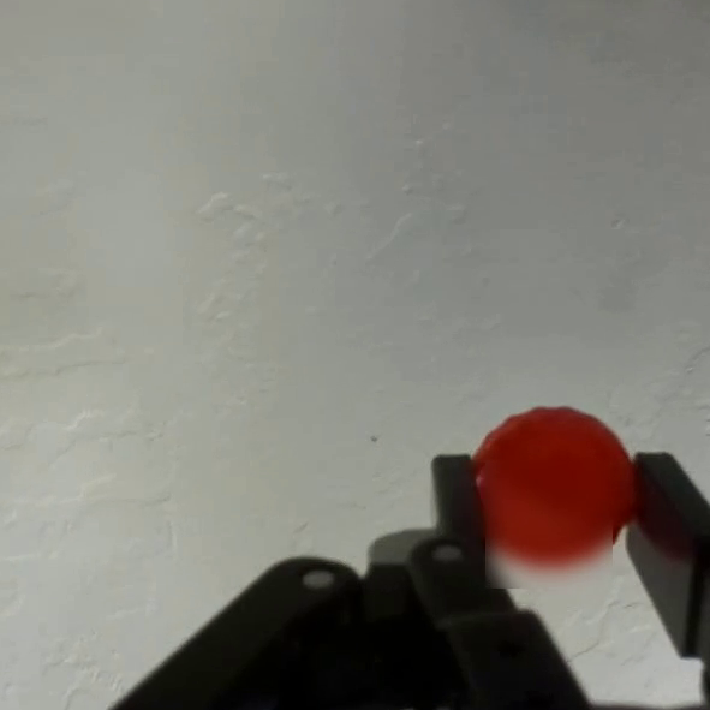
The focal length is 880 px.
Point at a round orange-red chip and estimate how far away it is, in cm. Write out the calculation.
Pixel: (552, 460)
Endpoints: (541, 407), (570, 562)
Size in the image = √((570 − 541)² + (562 − 407)²) = 158 px
Actual size ≈ 2.8 cm
Distance from the camera = focal length × actual size / size in the image = 880 × 2.8 / 158 = 15.6 cm
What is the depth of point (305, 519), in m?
0.337
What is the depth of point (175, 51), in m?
0.318
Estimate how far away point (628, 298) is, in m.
0.344
